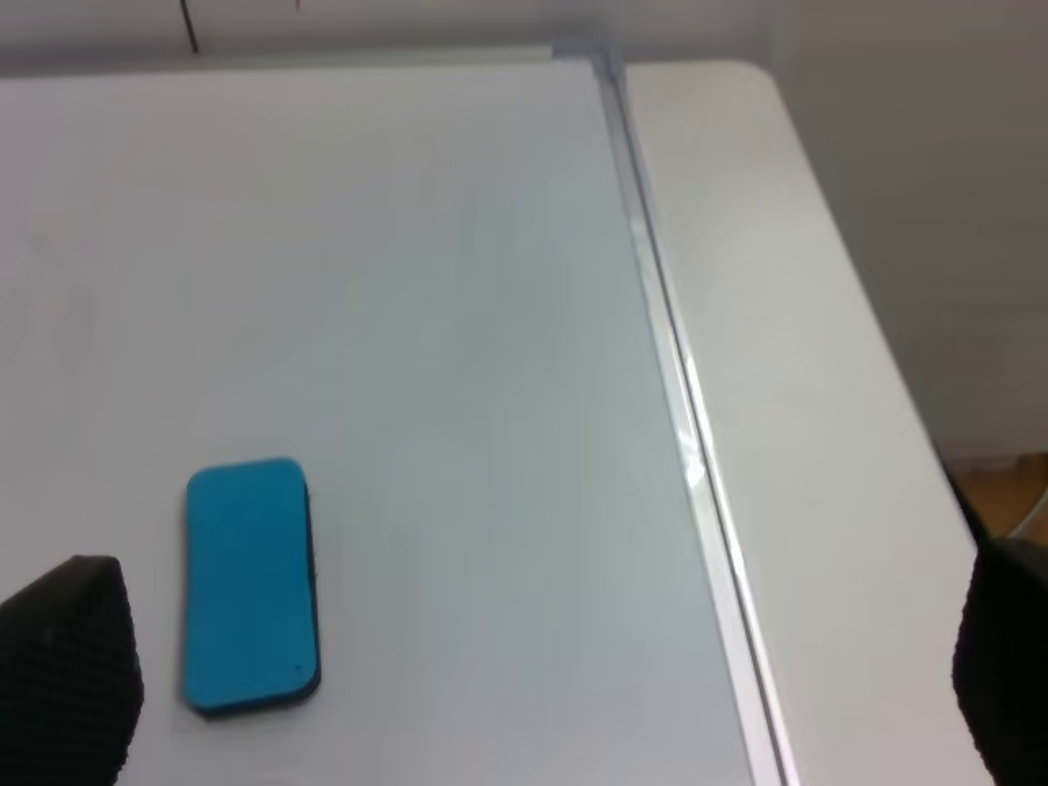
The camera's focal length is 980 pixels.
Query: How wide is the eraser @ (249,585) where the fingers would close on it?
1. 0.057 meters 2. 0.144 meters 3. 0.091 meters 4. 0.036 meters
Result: 1
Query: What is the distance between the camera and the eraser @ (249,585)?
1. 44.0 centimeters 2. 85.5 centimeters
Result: 1
